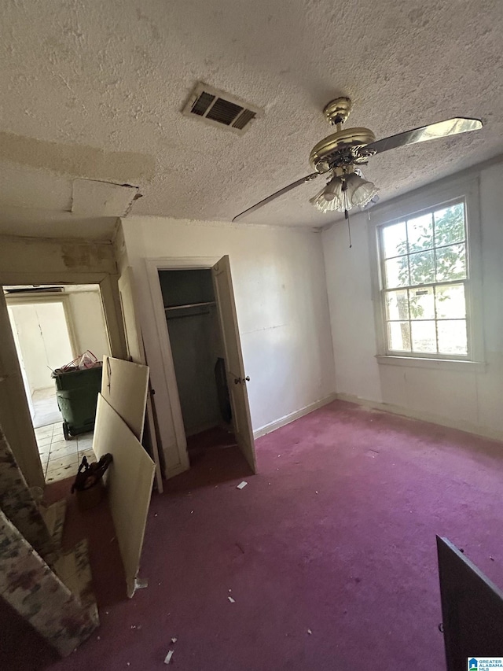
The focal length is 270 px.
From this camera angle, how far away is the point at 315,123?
1.53 meters

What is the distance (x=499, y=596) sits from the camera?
20.4 inches

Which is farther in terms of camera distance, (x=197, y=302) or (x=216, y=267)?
(x=197, y=302)

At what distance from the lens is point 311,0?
91 cm

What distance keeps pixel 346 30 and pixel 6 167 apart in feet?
5.98

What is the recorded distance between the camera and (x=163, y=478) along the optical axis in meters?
2.70

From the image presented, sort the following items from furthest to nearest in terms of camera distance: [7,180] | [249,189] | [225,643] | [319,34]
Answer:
[249,189] → [7,180] → [225,643] → [319,34]

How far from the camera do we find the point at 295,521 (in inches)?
78.2

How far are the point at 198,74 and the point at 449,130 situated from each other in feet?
3.69

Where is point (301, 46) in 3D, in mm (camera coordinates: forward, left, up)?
(1069, -195, 1130)

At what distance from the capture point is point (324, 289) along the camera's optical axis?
158 inches

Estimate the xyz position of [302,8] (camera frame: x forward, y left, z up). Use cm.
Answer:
(93, -17, 111)

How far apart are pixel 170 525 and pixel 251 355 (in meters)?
1.82

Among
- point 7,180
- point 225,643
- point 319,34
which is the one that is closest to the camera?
point 319,34

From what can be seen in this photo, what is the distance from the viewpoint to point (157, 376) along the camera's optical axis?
2.70m

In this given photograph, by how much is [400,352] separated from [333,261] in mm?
1525

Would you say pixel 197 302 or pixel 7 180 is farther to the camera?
pixel 197 302

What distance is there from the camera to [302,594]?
1.49 m

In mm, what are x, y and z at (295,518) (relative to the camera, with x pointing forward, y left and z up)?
(2014, -328, -1351)

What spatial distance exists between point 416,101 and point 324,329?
111 inches

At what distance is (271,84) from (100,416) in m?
3.34

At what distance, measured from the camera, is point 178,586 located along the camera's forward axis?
5.28 feet

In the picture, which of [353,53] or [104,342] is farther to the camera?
[104,342]
